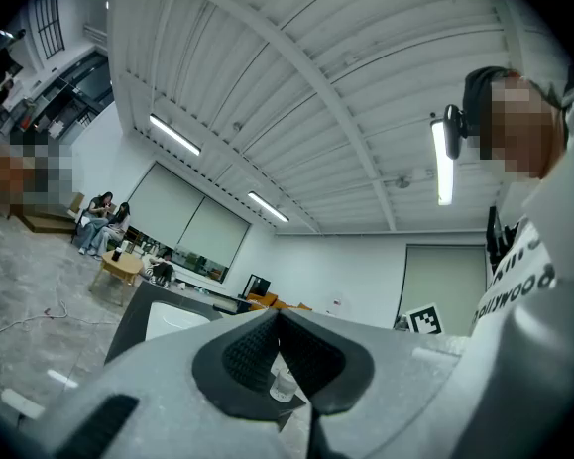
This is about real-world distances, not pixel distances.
Point (207, 226) and point (274, 228) sit about 2.30 meters from each other.
Point (371, 127) and point (318, 172) sit about 1.07 meters from each other.
Point (389, 224) and point (252, 254) sit about 3.91 meters from each other.
Of point (371, 127) and point (274, 228), the camera is closer to point (371, 127).
The picture puts point (389, 224) at a depth of 2.53 meters.
Relative to the camera, point (336, 241) sits at a depth of 3.69 meters.
The camera sees point (318, 172) at a depth of 2.37 meters.
